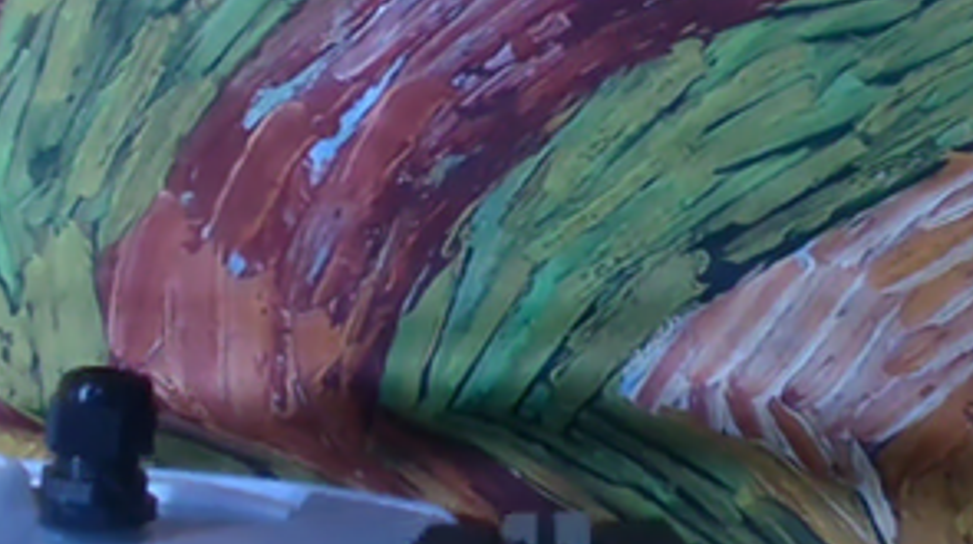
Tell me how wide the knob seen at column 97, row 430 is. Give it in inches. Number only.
0.9
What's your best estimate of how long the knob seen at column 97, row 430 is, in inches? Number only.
1.5
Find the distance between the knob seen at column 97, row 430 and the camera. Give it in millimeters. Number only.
345
